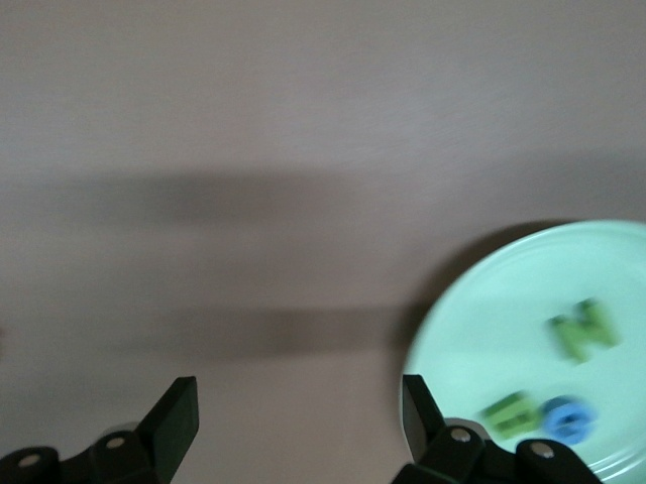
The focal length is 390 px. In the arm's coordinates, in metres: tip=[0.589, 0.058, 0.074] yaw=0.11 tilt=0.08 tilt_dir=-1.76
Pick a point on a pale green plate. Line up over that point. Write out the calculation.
Pale green plate: pixel (486, 347)
Spot straight below the gripper: (309, 317)
Gap right in the picture ≈ 0.109 m
Gap up in the picture ≈ -0.020 m
Picture right, in the arm's axes = (cos(yaw), sin(yaw)) = (cos(0.11), sin(0.11)) = (0.994, 0.110)
Picture up, in the arm's axes = (-sin(yaw), cos(yaw)) = (-0.110, 0.994)
Move = gap right × picture right + gap up × picture up = 0.109 × (0.994, 0.110) + (-0.020) × (-0.110, 0.994) = (0.111, -0.008) m
New position = tip + move = (0.589, 0.058) + (0.111, -0.008) = (0.700, 0.050) m
Distance to move = √(0.111² + (-0.008)²) = 0.111 m
Already lined up (within 0.02 m)? 0.111 ≥ 0.02, so no
